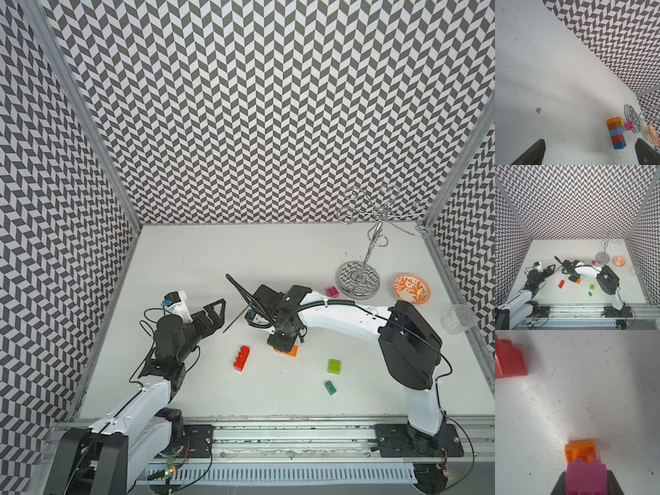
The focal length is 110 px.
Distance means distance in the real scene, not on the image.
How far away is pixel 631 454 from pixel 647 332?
0.378ft

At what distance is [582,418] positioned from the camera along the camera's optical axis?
0.363 ft

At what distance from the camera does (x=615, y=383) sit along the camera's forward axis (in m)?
0.101

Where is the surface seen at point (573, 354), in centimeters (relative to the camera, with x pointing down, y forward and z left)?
(-4.6, 9.2, 0.3)

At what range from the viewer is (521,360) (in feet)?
0.294

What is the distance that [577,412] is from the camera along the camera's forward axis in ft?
0.355

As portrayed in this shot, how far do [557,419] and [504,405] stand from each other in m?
0.052

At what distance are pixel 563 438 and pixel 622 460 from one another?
0.250 ft

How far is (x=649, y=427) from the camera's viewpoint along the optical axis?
0.381ft

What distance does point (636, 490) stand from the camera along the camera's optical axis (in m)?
0.146

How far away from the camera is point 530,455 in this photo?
0.122m

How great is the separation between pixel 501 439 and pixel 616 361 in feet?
0.446

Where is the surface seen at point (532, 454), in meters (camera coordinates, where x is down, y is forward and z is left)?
(0.045, 0.122, 0.051)

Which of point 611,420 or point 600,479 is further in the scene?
point 611,420

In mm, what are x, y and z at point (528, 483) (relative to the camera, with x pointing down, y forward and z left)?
(86, 135, 62)

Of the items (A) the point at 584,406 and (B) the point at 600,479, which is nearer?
(B) the point at 600,479

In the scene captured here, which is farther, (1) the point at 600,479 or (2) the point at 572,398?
(2) the point at 572,398

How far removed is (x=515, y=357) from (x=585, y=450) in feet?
0.324

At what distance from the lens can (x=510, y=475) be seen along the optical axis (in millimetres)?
130

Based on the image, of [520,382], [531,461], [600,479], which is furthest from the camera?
[531,461]

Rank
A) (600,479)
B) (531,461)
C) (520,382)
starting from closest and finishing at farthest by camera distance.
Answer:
1. (600,479)
2. (520,382)
3. (531,461)

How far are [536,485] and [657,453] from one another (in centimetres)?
15.5

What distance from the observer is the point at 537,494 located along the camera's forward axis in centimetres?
14.2
